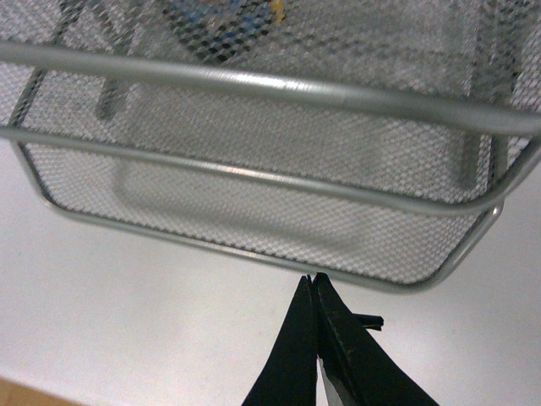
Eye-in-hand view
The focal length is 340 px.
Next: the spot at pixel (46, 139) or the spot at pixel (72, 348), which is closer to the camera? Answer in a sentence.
The spot at pixel (46, 139) is in front.
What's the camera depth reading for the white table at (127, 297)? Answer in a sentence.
I'd estimate 0.233m.
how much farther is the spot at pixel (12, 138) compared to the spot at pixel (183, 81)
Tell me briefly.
Close to 0.065m.
